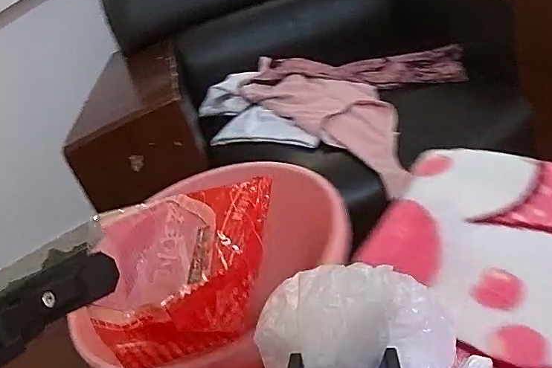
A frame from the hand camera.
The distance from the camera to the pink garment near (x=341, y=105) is 75.2 centimetres.
